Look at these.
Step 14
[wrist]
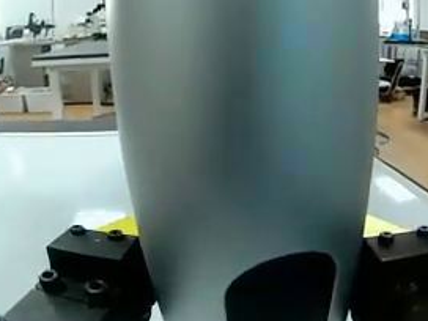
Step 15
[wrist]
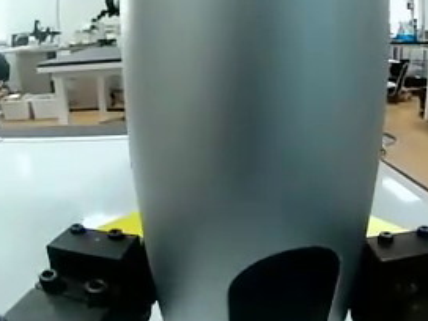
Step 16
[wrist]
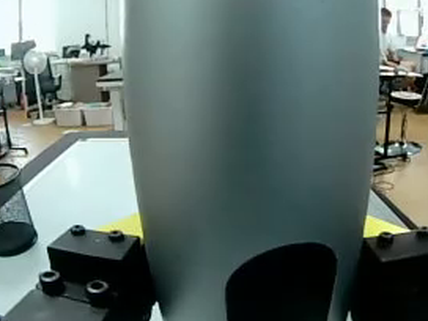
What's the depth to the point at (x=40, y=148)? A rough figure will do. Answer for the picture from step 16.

approximately 120 inches

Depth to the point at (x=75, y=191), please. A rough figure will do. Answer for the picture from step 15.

approximately 14 inches

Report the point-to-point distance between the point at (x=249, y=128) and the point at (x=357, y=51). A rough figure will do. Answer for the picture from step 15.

approximately 1 inch

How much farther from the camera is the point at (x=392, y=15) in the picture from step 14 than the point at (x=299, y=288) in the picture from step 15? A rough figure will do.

161 inches

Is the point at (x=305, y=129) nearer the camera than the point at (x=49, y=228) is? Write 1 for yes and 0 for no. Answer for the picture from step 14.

1

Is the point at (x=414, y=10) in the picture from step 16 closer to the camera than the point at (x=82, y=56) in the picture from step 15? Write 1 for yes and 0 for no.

0

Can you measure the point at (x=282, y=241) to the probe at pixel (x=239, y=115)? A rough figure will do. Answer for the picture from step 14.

approximately 1 inch

